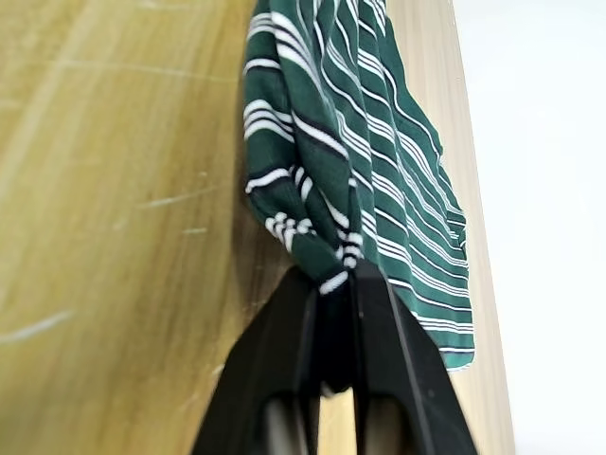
Question: which one is more distant point (544, 391) or point (157, 227)
Answer: I think point (544, 391).

Question: Give me the range from the camera to point (580, 303). (Unit: millimetres)
Answer: The depth is 554 mm.

Question: For this image, determine the depth of point (190, 192). (Unit: millimetres)
Answer: I'd say 92 mm.

Question: What's the z-distance of point (148, 263) from the camera (millimetres)?
Answer: 84 mm from the camera.

